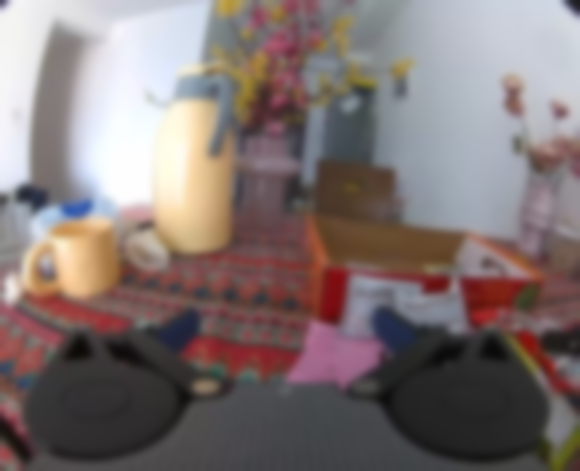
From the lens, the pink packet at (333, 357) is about 0.19 m away.
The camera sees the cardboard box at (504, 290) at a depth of 0.24 m.
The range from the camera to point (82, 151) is 2.41 m.
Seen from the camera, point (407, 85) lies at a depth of 1.90 m.
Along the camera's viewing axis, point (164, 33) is 2.04 m out.
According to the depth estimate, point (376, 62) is 2.70 m from the camera.
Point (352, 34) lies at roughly 2.52 m from the camera.
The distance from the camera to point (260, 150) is 0.53 m.
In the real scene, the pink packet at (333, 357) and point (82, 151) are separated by 3.52 m, point to point.
